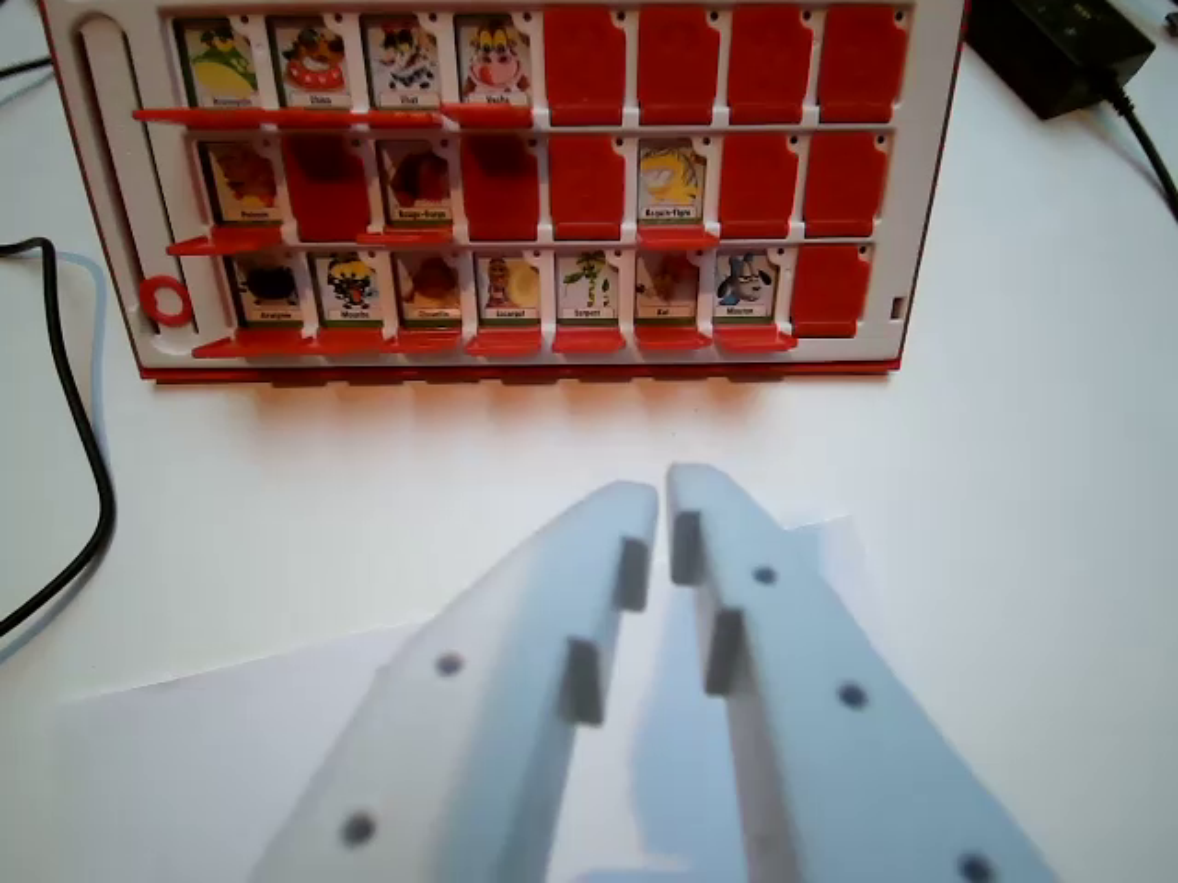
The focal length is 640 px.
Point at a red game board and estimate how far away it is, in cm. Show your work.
Position in the image: (497, 184)
Opposite edges: (91, 190), (932, 190)
Size in the image = 932 - 91 = 841 px
True size ≈ 30.2 cm
Depth = focal length * true size / size in the image = 640 * 30.2 / 841 = 23.0 cm
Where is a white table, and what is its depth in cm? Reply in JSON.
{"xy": [1031, 460], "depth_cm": 25.5}
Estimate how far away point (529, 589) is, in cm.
7.9
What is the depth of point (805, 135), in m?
0.226
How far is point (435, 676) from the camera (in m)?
0.066
